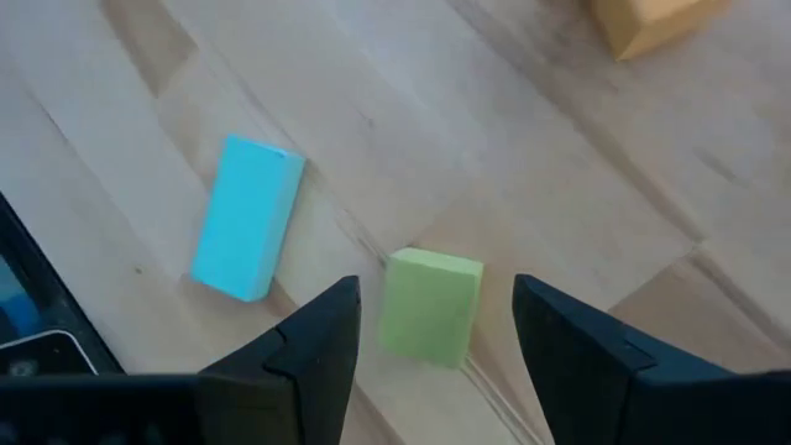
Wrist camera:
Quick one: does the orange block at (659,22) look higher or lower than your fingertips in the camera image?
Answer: higher
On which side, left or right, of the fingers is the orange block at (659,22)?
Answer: right
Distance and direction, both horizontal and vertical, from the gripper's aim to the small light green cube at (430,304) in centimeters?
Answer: 0.2 centimetres to the left / 1.3 centimetres down
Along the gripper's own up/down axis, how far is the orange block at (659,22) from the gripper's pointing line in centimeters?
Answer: 6.9 centimetres up
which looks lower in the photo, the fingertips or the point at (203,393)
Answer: the point at (203,393)
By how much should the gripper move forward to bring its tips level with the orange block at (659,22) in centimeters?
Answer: approximately 2.6 centimetres
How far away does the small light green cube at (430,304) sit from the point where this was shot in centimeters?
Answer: approximately 12.8 centimetres
